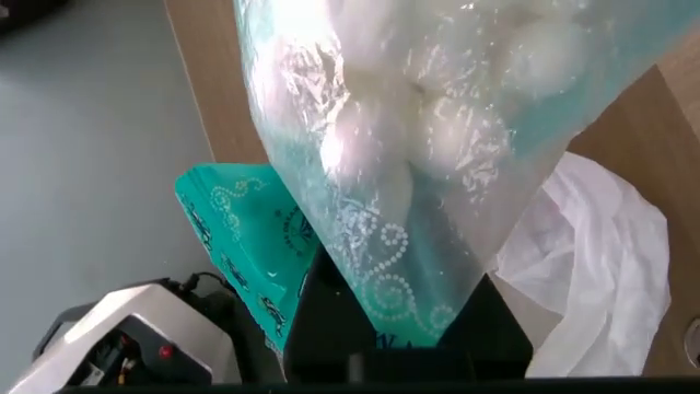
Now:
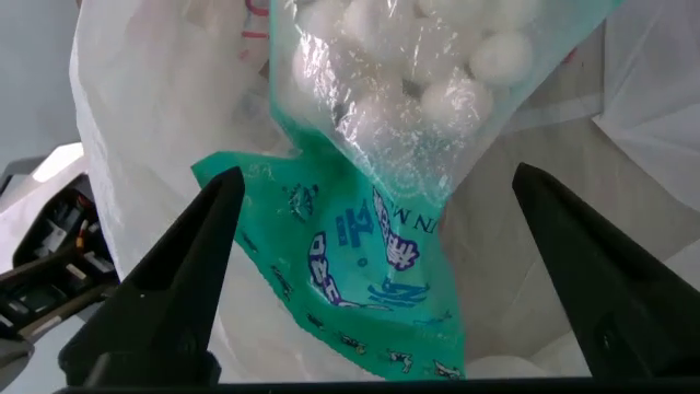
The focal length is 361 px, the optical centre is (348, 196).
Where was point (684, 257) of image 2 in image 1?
[543, 343]
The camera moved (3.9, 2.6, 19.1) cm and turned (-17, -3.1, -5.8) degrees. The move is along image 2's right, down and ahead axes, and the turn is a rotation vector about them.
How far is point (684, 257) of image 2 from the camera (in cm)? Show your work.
Match in image 1: (543, 343)
Lens distortion: small
With the camera's turn undone = (543, 343) rotated by (17, 3.1, 5.8) degrees = (542, 250)
Parallax in x = 542 - 684 = -142 px
Pixels from centre = 542 - 348 = 194 px
Depth = (focal length × move right - pixels from centre × move ahead) / parallax = (361 × 3.9 - 194 × 19.1) / (-142) = (1407.9 - 3705.4) / (-142) = -2297.5 / (-142) = 16.2 cm
